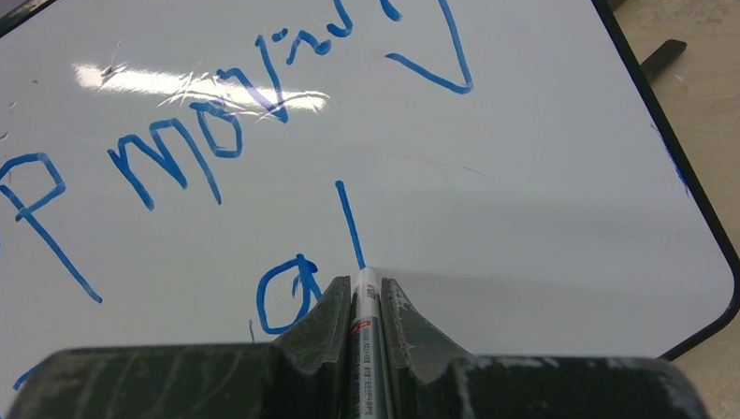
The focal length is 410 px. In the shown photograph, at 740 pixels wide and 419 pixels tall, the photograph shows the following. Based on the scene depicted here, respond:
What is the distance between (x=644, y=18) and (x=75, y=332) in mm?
464

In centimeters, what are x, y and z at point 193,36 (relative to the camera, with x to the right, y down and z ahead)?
(-6.9, -6.7, 16.0)

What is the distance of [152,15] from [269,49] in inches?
1.81

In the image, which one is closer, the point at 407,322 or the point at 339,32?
the point at 407,322

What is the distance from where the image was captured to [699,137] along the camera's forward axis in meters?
0.28

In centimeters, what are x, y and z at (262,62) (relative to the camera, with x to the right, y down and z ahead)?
(-4.3, -5.8, 16.2)

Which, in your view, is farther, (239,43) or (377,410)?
(239,43)

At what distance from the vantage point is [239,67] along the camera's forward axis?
161 mm

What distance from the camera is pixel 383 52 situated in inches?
6.46

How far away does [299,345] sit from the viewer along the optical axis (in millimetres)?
84

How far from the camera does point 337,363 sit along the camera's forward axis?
0.251 ft

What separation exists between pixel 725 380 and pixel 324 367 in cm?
24.9

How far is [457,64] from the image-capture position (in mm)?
166

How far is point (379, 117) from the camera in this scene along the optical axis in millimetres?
166

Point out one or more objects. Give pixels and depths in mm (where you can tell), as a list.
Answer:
- marker (366,344): 99 mm
- fresh vertical stroke (350,223)
- board (549,195)

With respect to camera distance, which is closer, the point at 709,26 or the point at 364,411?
the point at 364,411

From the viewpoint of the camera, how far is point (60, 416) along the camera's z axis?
0.03 metres

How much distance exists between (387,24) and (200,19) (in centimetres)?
7.3
